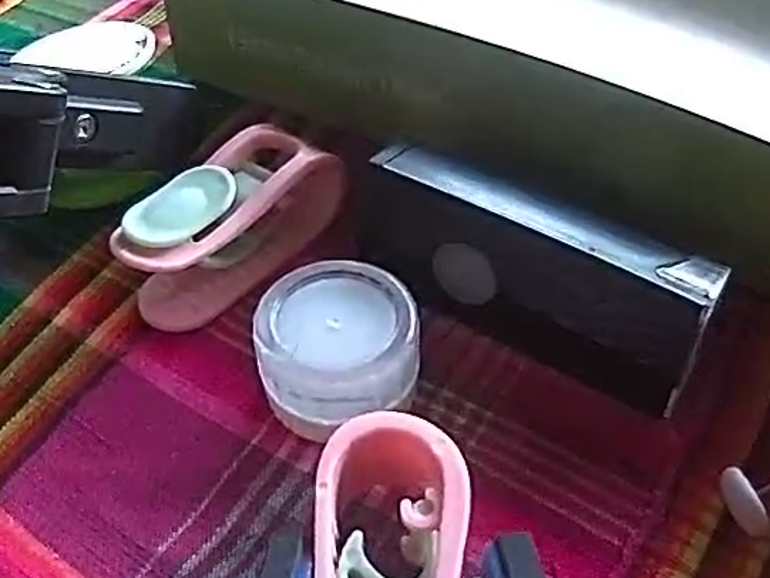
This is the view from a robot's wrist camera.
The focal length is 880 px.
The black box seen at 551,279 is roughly 27 mm across.
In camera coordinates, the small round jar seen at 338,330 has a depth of 140 mm.
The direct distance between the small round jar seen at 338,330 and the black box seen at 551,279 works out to 36 mm.
